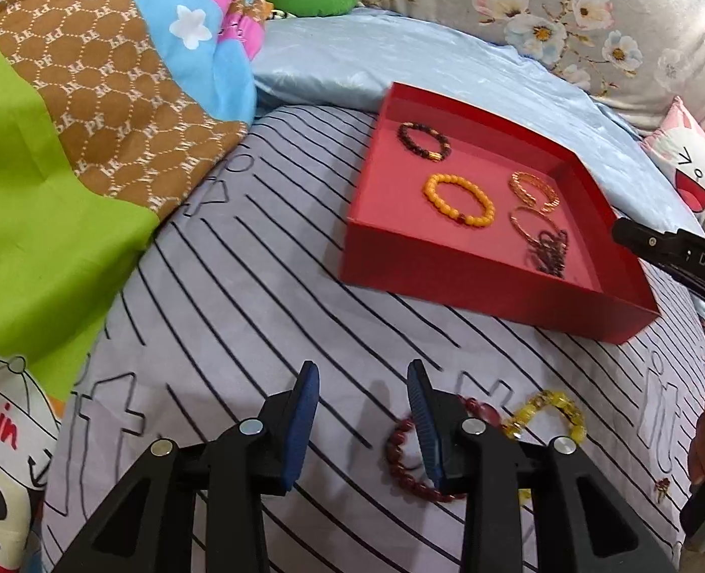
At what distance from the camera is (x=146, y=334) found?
14.0 centimetres

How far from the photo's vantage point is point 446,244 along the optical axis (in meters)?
0.14

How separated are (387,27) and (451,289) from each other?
793mm

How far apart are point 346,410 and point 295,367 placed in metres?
0.03

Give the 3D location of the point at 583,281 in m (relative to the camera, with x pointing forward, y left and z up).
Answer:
(0.215, -0.201, 0.005)

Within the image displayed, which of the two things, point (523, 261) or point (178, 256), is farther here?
point (523, 261)

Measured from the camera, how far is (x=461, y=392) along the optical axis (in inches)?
5.91

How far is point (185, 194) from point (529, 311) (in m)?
0.24

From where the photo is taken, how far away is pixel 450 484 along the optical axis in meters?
0.06

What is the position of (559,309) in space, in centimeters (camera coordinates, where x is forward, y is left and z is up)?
(16.0, -12.7, -1.4)

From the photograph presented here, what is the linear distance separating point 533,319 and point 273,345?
158mm

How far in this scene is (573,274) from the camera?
21.7 cm

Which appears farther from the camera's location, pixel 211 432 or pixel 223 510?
pixel 211 432

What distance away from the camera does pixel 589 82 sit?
2.260ft

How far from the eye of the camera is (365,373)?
5.92 inches

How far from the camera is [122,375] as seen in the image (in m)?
0.12

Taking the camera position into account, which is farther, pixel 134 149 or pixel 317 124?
pixel 317 124

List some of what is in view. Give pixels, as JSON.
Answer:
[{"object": "dark red bead bracelet", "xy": [406, 458]}, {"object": "small gold ring", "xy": [660, 487]}, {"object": "yellow bead bracelet", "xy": [547, 411]}, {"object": "cartoon quilt", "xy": [60, 136]}]
